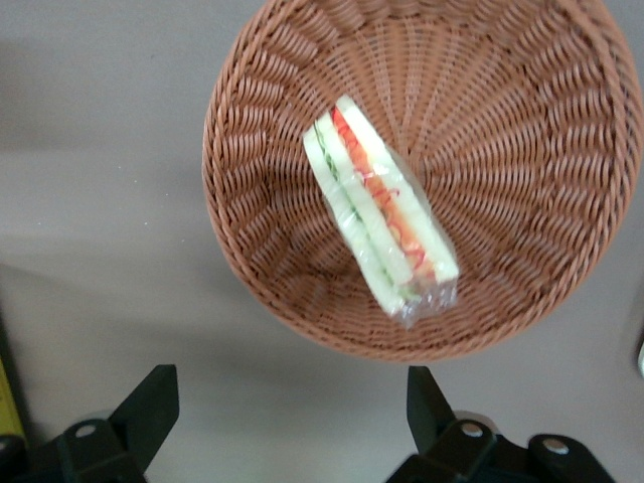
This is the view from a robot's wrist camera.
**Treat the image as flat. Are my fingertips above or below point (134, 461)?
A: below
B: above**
B

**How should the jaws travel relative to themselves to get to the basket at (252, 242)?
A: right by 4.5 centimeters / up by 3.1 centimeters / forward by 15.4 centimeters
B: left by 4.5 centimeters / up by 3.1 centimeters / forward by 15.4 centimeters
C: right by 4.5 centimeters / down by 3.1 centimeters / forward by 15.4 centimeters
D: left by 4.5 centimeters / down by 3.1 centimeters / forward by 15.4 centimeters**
B

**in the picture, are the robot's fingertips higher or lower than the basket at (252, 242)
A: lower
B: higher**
A

